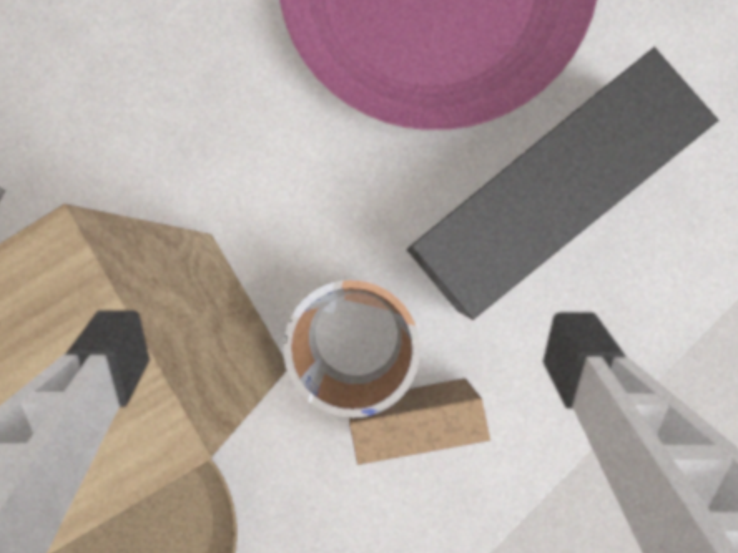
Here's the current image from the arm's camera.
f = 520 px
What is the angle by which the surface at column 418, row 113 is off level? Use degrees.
30°
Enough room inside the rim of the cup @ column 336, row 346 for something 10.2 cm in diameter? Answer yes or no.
No
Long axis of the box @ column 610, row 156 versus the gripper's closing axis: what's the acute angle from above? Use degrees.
40°
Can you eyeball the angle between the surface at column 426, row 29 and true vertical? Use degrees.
90°
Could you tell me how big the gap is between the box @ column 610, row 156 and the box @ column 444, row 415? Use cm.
4.2 cm
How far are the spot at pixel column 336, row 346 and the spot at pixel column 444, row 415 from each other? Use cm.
8.6 cm
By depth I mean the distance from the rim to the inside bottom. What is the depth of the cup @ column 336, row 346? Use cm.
6.0 cm
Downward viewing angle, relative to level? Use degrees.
89°
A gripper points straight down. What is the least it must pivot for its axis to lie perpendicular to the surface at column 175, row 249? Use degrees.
90°
